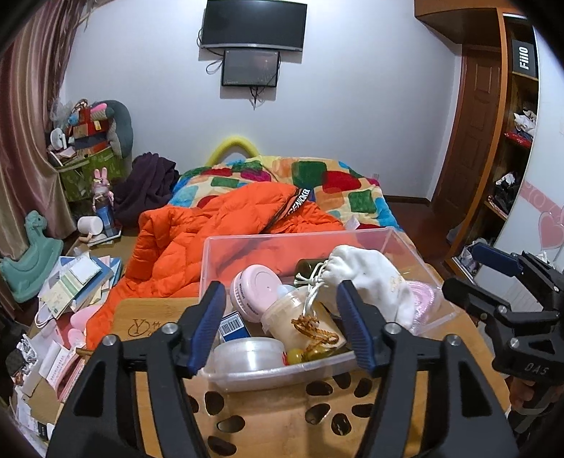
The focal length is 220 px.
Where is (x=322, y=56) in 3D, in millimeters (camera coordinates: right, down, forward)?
(305, -1319, 1298)

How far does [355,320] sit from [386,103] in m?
2.07

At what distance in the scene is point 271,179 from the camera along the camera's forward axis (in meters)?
0.95

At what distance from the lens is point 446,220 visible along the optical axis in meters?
1.92

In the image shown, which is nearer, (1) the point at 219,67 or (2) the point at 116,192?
(2) the point at 116,192

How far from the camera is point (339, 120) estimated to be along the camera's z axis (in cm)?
162.9

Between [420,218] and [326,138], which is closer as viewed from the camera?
[326,138]

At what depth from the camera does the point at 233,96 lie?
4.594ft

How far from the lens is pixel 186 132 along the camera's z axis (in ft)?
4.85

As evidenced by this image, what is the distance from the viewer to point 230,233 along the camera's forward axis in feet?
1.10

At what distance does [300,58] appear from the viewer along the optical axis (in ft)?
4.25

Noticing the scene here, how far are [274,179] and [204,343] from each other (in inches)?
36.17

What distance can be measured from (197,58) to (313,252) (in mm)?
1680

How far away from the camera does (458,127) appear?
154.4 centimetres

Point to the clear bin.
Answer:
(390, 237)

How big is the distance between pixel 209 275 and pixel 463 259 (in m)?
1.71

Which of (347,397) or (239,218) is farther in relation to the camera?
(239,218)

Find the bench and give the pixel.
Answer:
[293,428]

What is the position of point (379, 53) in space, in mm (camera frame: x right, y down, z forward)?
(816, -1474, 1285)

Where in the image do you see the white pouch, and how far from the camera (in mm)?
(369,277), 160 mm
